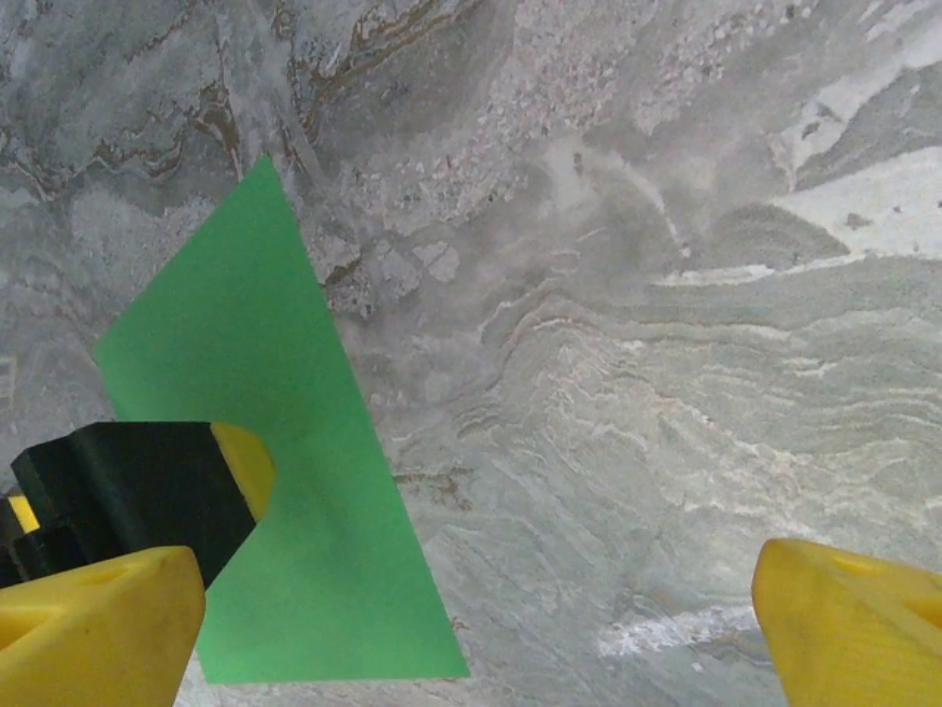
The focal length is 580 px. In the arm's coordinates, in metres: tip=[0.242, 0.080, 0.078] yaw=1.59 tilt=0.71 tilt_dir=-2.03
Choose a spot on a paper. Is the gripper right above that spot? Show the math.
Paper: at (328, 595)
Spot straight below the gripper: (634, 463)
Offset right in the image ≈ -0.125 m
Offset up in the image ≈ -0.079 m
Image right, in the arm's axes = (cos(yaw), sin(yaw)) = (cos(1.59), sin(1.59)) = (-0.019, 1.000)
Image up, in the arm's axes = (-sin(yaw), cos(yaw)) = (-1.000, -0.019)
Move = offset right · image right + offset up · image up = -0.125 · (-0.019, 1.000) + (-0.079) · (-1.000, -0.019) = (0.081, -0.123) m
New position = tip + move = (0.242, 0.080) + (0.081, -0.123) = (0.323, -0.043) m
Distance to move = √(0.081² + (-0.123)²) = 0.147 m
Lined up (within 0.02 m)? 0.147 ≥ 0.02, so no
